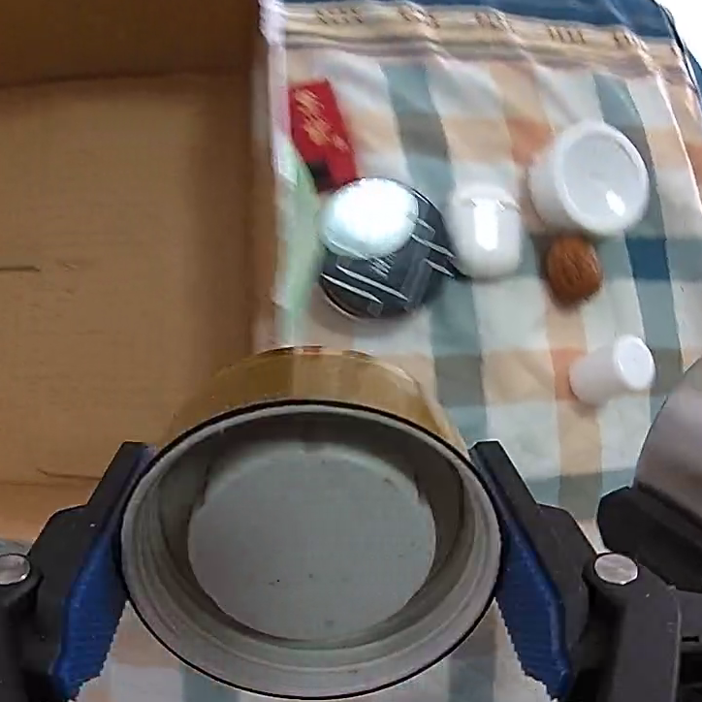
can see the small white cap: yes
the black round compact width, estimated (centimetres): 7.0
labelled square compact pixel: not in view
white earbud case pixel: (484, 233)
